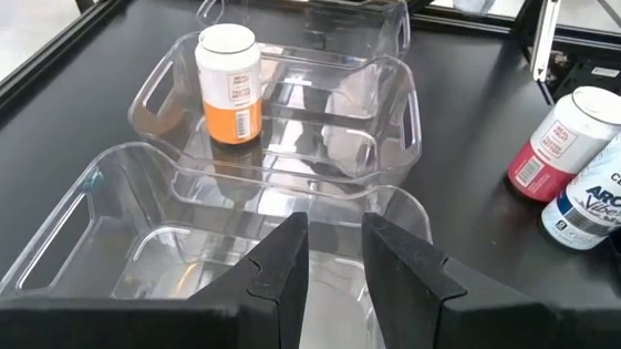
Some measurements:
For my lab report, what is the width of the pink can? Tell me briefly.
About 5.8 cm.
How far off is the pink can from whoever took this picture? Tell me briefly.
35.8 cm from the camera.
